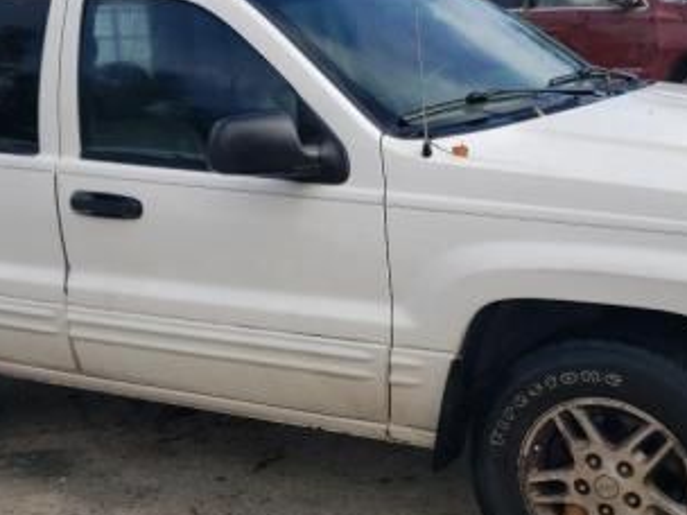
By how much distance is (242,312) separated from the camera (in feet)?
12.3

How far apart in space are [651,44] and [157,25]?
685 cm

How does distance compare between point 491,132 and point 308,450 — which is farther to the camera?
point 308,450

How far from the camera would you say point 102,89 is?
13.3 feet

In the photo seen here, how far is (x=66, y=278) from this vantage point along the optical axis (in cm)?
416

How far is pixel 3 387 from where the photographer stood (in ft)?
18.9

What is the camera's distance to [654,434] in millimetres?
3166

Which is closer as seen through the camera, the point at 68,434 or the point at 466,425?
the point at 466,425

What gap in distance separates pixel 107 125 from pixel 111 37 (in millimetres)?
290

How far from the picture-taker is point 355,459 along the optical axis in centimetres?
459

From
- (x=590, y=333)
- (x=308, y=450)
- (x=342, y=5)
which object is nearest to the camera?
(x=590, y=333)

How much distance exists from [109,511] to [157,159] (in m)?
1.27

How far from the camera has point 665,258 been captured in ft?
10.0

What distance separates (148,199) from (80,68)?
1.80 feet

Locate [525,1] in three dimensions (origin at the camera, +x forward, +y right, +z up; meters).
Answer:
(10.53, 1.54, 2.17)

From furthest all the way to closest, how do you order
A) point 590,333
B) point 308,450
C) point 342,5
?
point 308,450, point 342,5, point 590,333

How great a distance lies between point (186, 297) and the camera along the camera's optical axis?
3.87 m

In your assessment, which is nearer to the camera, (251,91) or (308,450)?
(251,91)

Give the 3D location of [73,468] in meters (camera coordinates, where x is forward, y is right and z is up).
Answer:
(4.71, -1.03, -0.81)

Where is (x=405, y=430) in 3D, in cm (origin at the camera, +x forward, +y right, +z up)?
(360, 18, -51)

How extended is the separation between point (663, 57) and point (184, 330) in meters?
7.08

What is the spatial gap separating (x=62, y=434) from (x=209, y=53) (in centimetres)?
200

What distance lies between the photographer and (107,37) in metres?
4.08
